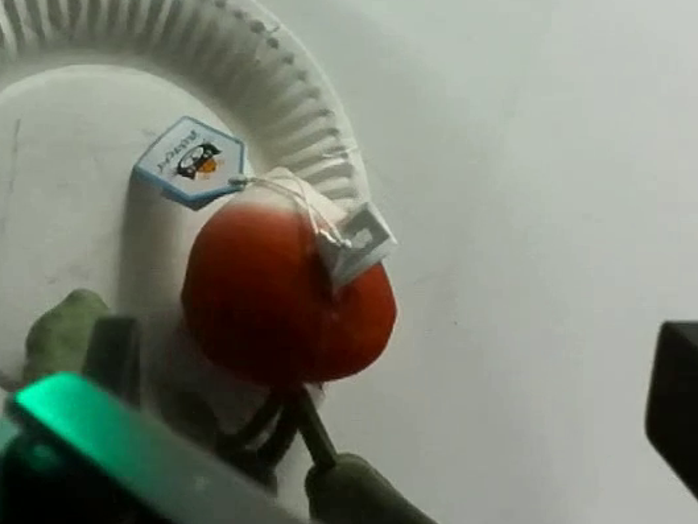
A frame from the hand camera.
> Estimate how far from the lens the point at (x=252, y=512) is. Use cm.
About 9.3 cm.
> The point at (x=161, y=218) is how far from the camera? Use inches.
About 15.3 in.
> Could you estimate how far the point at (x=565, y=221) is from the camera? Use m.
About 0.461 m.
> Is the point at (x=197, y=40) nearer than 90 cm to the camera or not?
Yes.
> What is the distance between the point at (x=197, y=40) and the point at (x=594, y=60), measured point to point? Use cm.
About 19.1 cm.
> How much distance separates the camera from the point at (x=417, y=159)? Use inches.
About 17.0 in.
